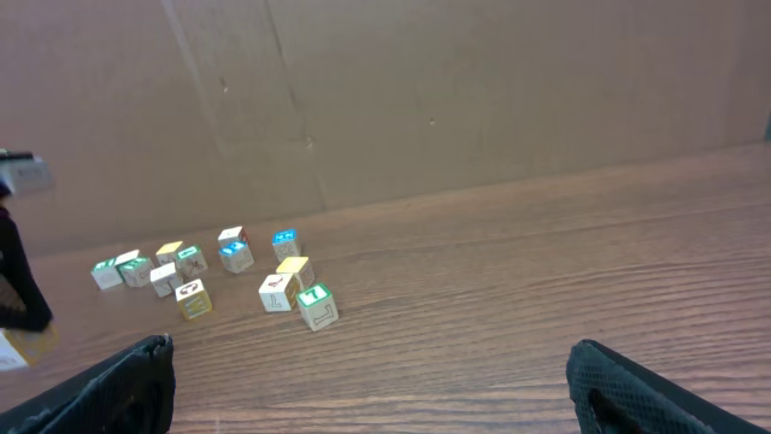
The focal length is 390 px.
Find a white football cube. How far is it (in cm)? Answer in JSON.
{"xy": [280, 288], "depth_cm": 41.6}
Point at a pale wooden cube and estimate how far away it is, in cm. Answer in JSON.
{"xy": [194, 301], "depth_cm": 44.5}
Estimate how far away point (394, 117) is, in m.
0.581
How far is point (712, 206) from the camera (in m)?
0.444
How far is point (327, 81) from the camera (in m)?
0.566
